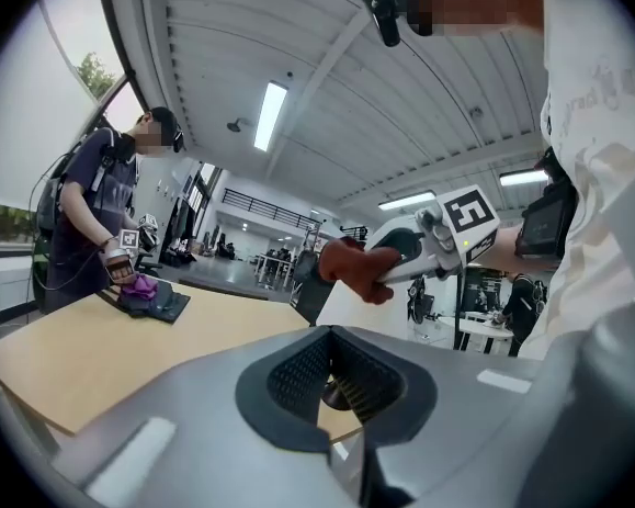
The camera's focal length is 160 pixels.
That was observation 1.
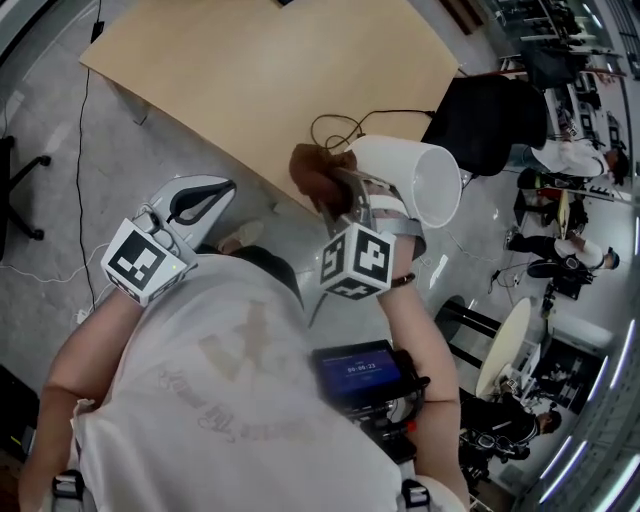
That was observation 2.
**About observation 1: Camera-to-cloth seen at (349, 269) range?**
0.21 m

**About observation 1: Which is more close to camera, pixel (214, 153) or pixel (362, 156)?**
pixel (362, 156)

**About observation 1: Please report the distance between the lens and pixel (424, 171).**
2.01 m

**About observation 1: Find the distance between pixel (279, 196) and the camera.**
4.87 m

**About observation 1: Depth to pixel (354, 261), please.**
0.21 m

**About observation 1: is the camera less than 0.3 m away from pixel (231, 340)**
no

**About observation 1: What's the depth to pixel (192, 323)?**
0.54 m

